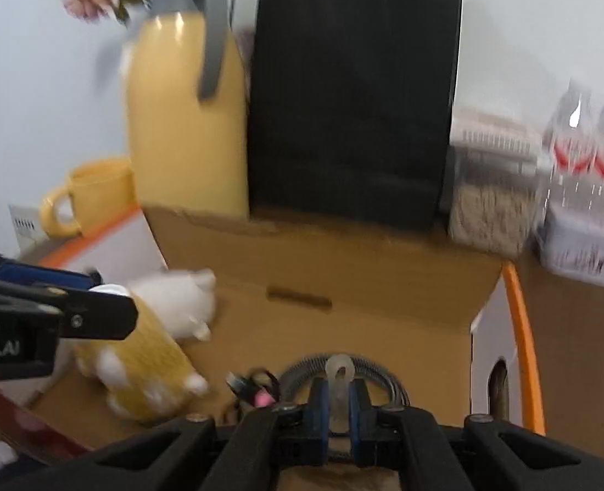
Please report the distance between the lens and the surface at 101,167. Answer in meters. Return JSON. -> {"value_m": 0.501}
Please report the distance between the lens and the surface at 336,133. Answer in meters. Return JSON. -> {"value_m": 0.486}
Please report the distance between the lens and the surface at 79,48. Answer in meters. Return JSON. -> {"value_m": 0.723}
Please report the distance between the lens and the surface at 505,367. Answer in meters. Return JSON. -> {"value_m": 0.210}
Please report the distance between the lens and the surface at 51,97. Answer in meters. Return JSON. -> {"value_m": 0.809}
